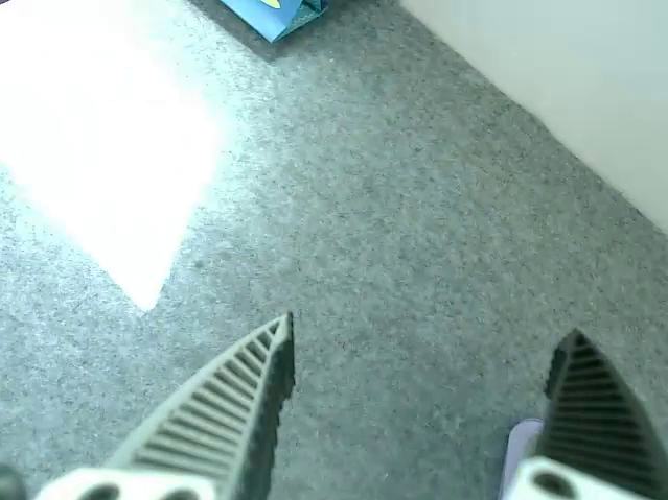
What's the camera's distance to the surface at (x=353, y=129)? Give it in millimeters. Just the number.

418

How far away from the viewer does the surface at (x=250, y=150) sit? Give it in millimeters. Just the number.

387

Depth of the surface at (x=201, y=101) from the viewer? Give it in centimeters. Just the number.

39.4

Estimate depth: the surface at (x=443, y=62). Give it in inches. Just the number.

18.6

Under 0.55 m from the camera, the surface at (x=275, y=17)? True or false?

true

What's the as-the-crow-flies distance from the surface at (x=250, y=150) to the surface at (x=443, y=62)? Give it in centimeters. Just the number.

22.4

